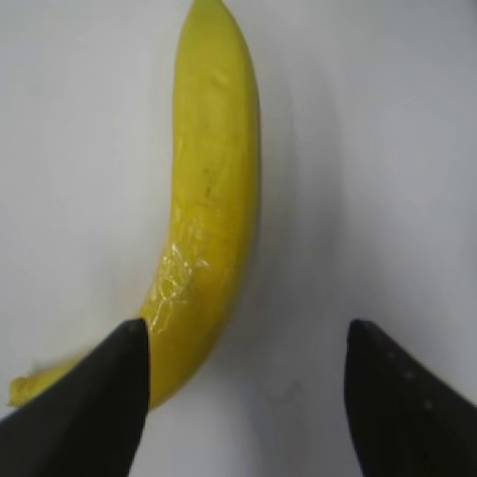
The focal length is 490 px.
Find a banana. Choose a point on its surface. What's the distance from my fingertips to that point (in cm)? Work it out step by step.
Where the fingertips would meet: pixel (246, 369), depth: about 12.0 cm
Banana: pixel (193, 291), depth: about 19.6 cm
Forward = object depth - fingertip depth = 19.6 - 12.0 = 7.6 cm
Right of the fingertips: about -1.9 cm
Down from the fingertips: about -0.9 cm
Straight-line distance = sqrt(forward^2 + right^2 + down^2) = sqrt(7.6^2 + (-1.9)^2 + (-0.9)^2) = 7.9 cm
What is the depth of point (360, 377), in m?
0.106
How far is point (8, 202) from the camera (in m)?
0.220
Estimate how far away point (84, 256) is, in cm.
22.3
